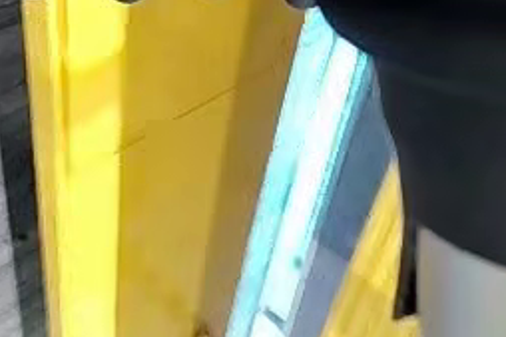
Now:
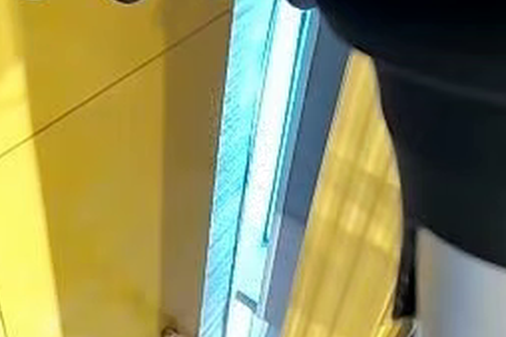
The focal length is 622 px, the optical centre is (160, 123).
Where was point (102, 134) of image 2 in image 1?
[173, 153]
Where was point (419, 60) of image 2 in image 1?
on the gripper
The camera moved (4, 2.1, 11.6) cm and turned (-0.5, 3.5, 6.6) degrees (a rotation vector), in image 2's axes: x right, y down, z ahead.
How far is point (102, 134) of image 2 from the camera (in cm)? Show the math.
Match in image 1: (173, 153)
Lens distortion: small
Corrected for the turn = (173, 153) rotated by (0.5, -3.5, -6.6) degrees = (138, 148)
Disparity in x = 138 - 102 = 36 px
Pixels from centre = 138 - 160 = -22 px
Depth = (focal length * move right - pixels from centre * move ahead) / disparity = (622 * 4 - (-22) * 11.6) / 36 = (2488 - (-255.2)) / 36 = 2743.2 / 36 = 76.2 cm
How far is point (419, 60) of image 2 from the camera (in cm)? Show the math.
Match in image 1: it moves with the camera, so can't triangulate
Depth by eye: about 6.3 cm
